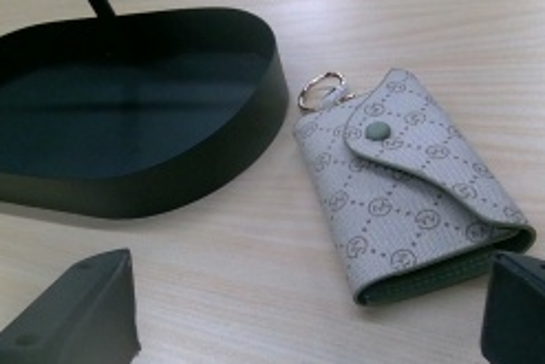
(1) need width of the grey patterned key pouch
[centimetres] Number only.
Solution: 6.0
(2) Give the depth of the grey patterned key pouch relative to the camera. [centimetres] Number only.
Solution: 17.2
